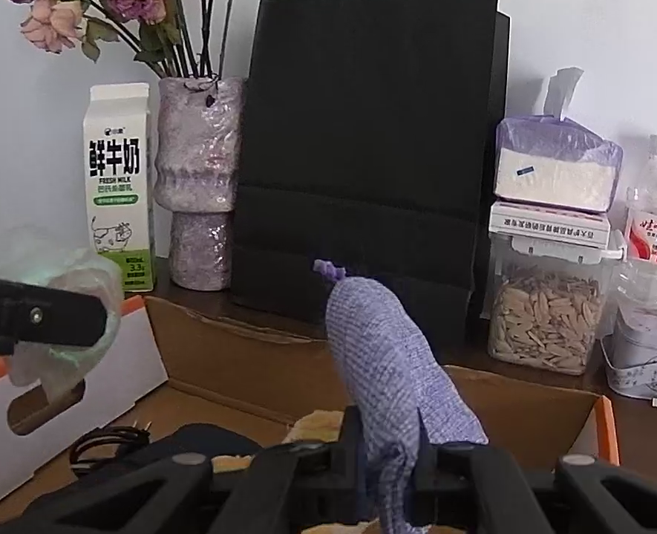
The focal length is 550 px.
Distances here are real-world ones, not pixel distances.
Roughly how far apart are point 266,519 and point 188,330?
32.9 cm

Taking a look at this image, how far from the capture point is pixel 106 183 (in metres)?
0.563

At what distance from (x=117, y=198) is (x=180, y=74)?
0.495 feet

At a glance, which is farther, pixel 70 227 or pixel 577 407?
pixel 70 227

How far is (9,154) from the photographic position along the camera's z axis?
35.24 inches

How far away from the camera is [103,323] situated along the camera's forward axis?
156mm

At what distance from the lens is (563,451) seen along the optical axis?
0.293 meters

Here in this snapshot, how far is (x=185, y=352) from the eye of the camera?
391mm

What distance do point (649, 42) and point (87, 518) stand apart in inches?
22.90

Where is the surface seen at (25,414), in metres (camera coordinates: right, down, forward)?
(-0.185, 0.085, 0.289)

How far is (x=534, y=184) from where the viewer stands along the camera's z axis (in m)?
0.416

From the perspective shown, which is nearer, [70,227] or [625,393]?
[625,393]

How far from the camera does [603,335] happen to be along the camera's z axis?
18.33 inches

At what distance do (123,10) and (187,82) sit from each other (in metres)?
0.105

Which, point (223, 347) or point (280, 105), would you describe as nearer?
point (223, 347)

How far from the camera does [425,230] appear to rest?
1.587 feet

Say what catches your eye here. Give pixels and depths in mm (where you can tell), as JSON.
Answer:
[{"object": "purple knitted pouch", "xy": [391, 362], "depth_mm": 129}, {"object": "black cable", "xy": [110, 445]}]

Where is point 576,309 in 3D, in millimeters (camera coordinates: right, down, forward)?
(210, 35, 436)
